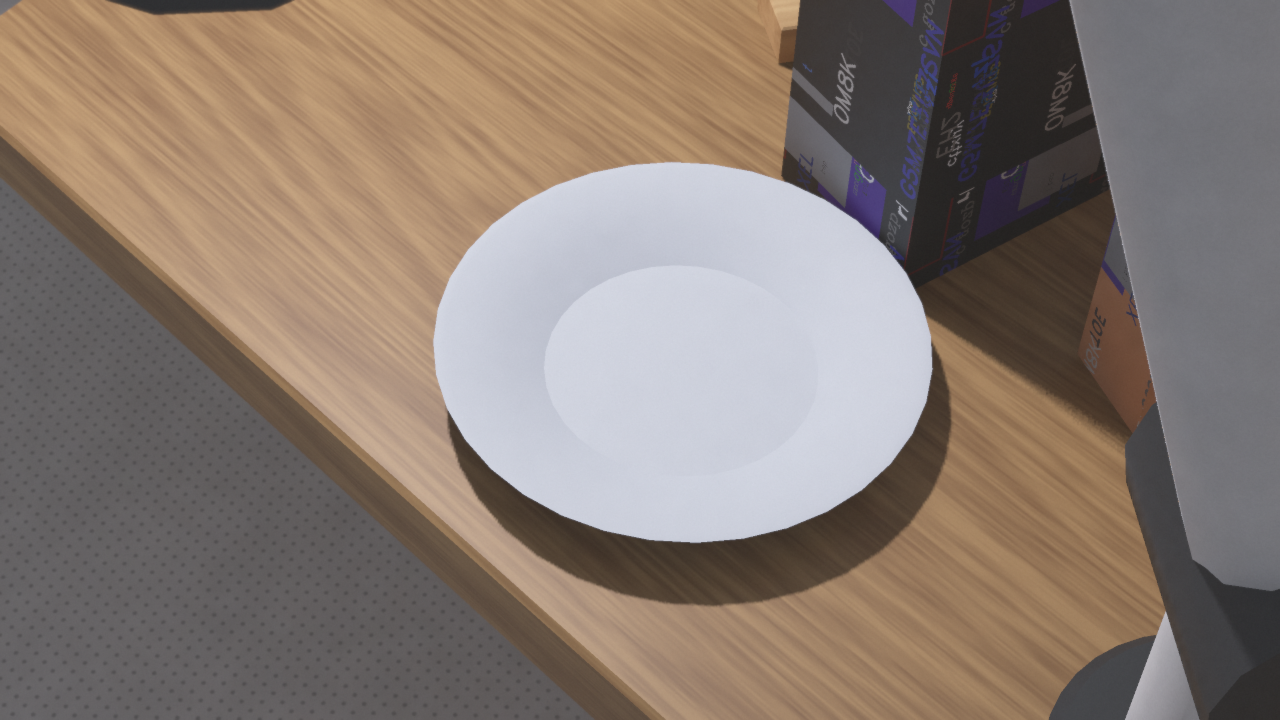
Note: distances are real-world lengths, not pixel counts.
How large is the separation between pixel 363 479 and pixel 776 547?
0.409 ft

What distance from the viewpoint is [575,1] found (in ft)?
2.55

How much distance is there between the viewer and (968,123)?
645 mm

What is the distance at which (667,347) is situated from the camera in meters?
0.67

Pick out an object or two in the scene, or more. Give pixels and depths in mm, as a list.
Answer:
- plate [682,352]: 669 mm

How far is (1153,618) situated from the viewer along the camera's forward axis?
0.62 meters

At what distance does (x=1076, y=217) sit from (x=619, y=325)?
157 mm

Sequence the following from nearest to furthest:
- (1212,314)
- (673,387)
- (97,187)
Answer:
1. (1212,314)
2. (673,387)
3. (97,187)

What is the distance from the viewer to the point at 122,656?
4.569 ft

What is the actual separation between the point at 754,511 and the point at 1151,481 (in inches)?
6.17

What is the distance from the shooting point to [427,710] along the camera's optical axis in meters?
1.37

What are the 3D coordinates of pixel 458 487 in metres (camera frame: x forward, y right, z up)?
(0.639, -0.052, -0.037)

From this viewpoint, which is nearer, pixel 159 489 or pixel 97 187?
pixel 97 187

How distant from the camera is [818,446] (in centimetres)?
64.0

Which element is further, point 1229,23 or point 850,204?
point 850,204

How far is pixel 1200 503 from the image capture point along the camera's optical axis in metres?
0.44

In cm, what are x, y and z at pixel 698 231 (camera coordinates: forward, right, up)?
(69.4, 1.8, 4.0)

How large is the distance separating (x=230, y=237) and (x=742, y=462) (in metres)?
0.18
